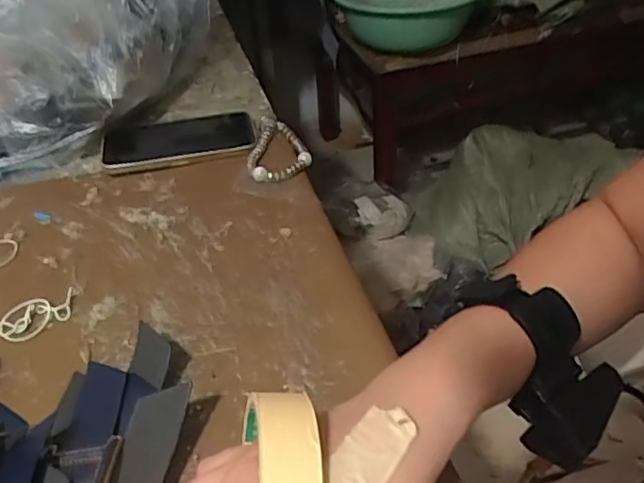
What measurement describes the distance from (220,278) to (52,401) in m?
0.15

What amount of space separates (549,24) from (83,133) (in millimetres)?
1069

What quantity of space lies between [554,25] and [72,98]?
109.5 centimetres

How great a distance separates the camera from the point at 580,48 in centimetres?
140.2

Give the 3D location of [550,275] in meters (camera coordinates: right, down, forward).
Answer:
(0.141, 0.021, 0.378)

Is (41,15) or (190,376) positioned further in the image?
(41,15)

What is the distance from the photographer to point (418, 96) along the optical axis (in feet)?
4.43

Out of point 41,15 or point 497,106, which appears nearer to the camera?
point 41,15

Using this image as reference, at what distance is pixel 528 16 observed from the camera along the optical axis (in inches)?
50.95

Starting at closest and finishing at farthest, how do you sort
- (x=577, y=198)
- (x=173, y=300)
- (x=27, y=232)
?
(x=173, y=300)
(x=27, y=232)
(x=577, y=198)

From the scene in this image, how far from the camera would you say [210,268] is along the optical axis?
47.4 centimetres

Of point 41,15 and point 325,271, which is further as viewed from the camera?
point 41,15

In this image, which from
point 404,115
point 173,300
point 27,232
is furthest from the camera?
point 404,115

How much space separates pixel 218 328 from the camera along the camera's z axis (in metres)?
0.42

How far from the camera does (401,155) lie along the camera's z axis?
1493mm

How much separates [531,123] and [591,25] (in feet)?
0.91

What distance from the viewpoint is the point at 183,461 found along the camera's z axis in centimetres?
34.2

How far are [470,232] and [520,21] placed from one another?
45.9 cm

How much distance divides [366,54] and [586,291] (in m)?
0.91

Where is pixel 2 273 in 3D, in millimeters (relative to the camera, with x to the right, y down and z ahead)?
(-267, 26, 480)

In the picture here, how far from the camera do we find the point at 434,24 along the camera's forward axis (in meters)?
1.22

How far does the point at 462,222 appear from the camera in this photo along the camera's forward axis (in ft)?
4.40

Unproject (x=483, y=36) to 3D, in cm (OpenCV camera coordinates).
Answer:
(34.0, -43.4, 128.4)
